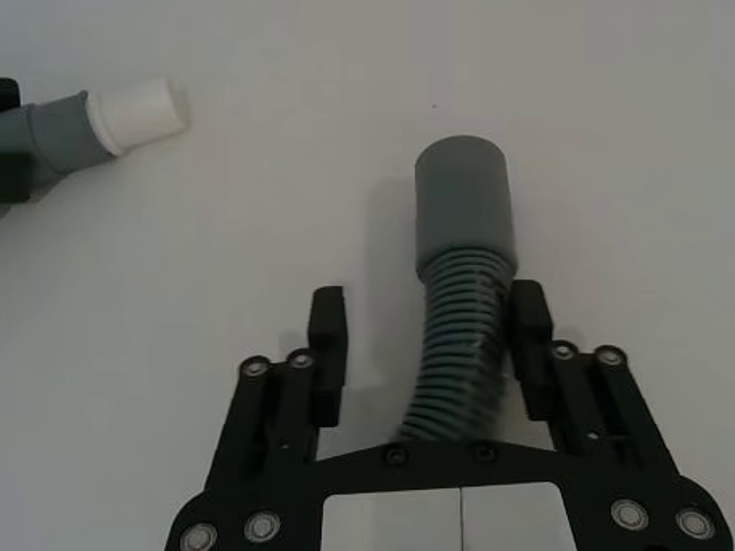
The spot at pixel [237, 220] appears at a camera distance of 21.0cm.
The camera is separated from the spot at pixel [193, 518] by 11.3cm.
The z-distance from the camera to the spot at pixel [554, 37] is 22.3cm.
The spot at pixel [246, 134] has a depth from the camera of 22.7cm.
